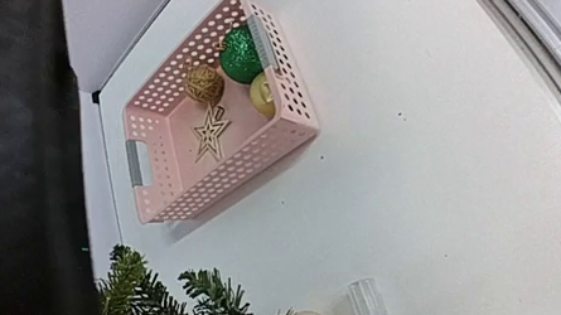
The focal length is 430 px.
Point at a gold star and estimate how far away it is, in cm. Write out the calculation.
Position in the image: (212, 129)
Edge pixels: (205, 153), (215, 106)
Size in the image = sqrt((215 - 205)^2 + (153 - 106)^2) = 48 px
Actual size: about 7.1 cm
Distance = focal length * actual size / size in the image = 430 * 7.1 / 48 = 63.6 cm
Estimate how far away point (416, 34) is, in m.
0.412
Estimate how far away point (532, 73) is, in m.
0.322
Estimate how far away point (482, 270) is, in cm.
34.1
